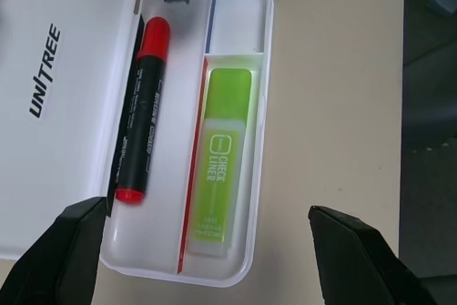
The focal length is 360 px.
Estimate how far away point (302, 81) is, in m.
0.21
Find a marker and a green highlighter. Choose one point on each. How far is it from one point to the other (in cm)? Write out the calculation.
Marker: at (152, 55), depth ~ 22.6 cm
Green highlighter: at (218, 158), depth ~ 20.4 cm
Gap in the image plane ~ 7.9 cm
Depth gap = 22.6 - 20.4 = 2.2 cm
Distance = sqrt(gap in the image plane**2 + depth gap**2) = sqrt(7.9**2 + 2.2**2) = 8.2 cm
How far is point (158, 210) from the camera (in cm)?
21.0
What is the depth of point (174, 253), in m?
0.20
